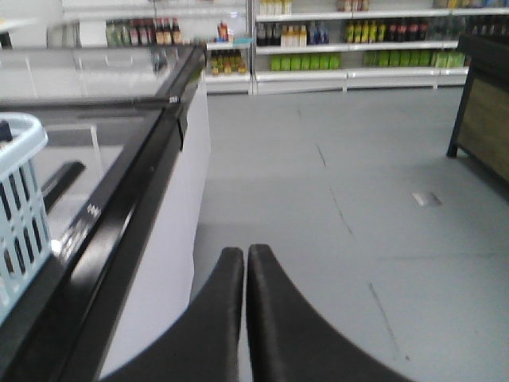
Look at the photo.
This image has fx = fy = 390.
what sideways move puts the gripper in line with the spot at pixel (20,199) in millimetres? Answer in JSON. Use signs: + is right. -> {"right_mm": -199}
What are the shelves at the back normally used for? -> Holding and displaying goods
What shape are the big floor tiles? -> Rectangular
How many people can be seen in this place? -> There are no people in view.
